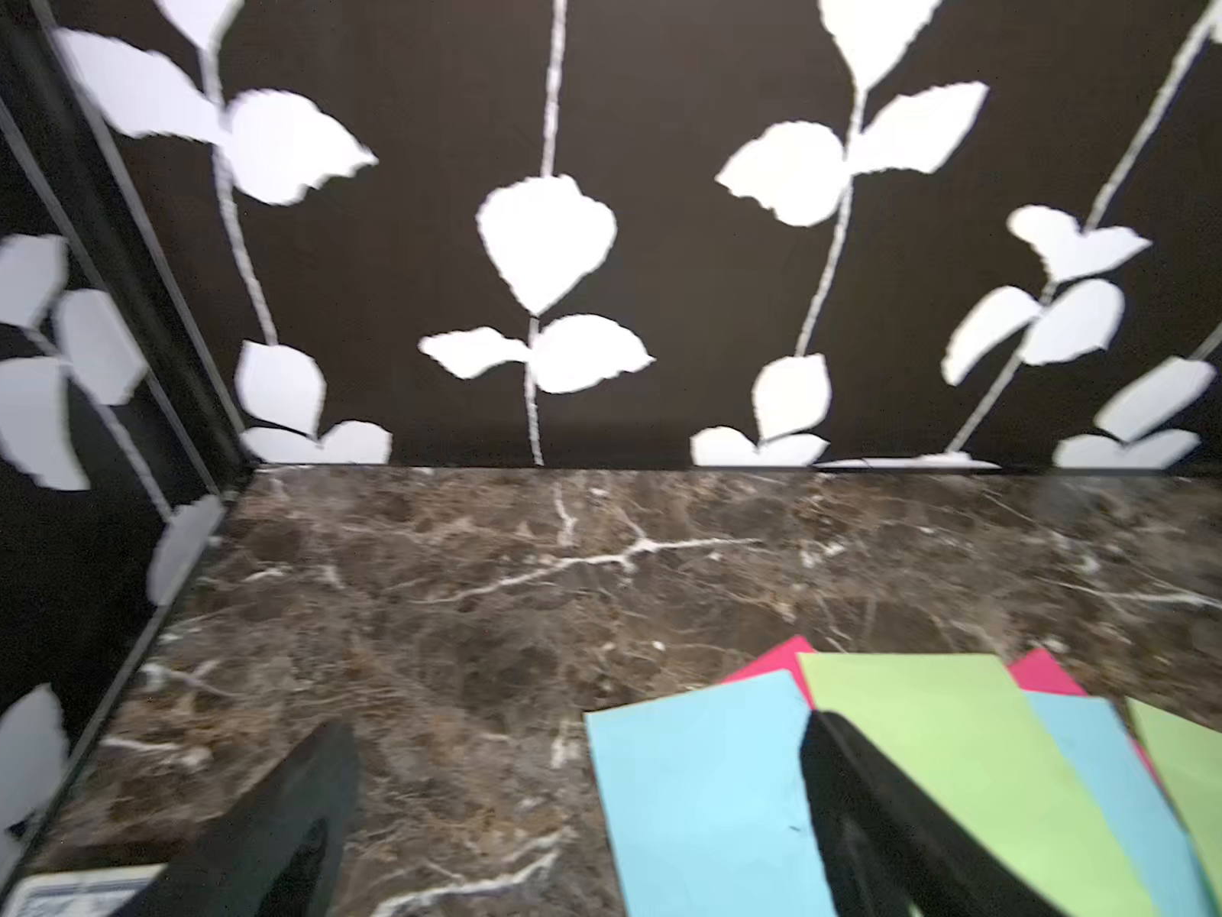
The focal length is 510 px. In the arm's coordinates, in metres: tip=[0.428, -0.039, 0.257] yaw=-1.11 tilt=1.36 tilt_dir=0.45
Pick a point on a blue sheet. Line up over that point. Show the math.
Blue sheet: at (693, 803)
Going straight down, the gripper lands: below the image
Offset right in the image ≈ 0.081 m
Offset up in the image ≈ 0.069 m
Image right, in the arm's axes = (cos(yaw), sin(yaw)) = (cos(-1.11), sin(-1.11)) = (0.445, -0.896)
Image up, in the arm's axes = (-sin(yaw), cos(yaw)) = (0.896, 0.445)
Move = offset right × image right + offset up × image up = 0.081 × (0.445, -0.896) + 0.069 × (0.896, 0.445) = (0.098, -0.042) m
New position = tip + move = (0.428, -0.039) + (0.098, -0.042) = (0.526, -0.081) m
Distance to move = √(0.098² + (-0.042)²) = 0.107 m
Lined up to begin with (within 0.02 m)? 0.107 ≥ 0.02, so no
